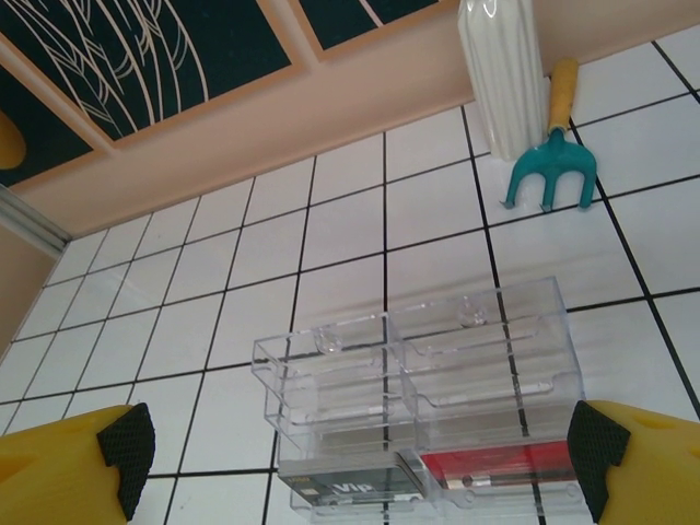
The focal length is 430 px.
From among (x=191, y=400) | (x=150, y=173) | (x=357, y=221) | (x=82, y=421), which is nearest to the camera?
(x=82, y=421)

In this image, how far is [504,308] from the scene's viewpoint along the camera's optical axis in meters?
0.344

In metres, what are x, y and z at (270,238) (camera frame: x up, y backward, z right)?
(0.034, -0.525, -0.096)

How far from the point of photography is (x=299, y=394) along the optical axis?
1.249 feet

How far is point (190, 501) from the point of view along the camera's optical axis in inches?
14.29

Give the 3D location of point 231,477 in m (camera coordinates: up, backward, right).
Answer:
(-0.177, -0.361, -0.100)

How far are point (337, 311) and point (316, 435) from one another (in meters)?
0.116

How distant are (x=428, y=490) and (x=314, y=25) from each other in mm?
475

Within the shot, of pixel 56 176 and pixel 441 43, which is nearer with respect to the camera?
pixel 441 43

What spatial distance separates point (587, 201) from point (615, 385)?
0.159m

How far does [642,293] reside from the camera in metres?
0.306

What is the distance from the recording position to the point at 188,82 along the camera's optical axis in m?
0.549

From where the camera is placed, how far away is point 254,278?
19.52 inches

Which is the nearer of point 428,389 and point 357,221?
point 428,389

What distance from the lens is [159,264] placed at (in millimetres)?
599

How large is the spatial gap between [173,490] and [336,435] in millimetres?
161

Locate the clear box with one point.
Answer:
(416,372)

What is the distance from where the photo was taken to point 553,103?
42.7 centimetres
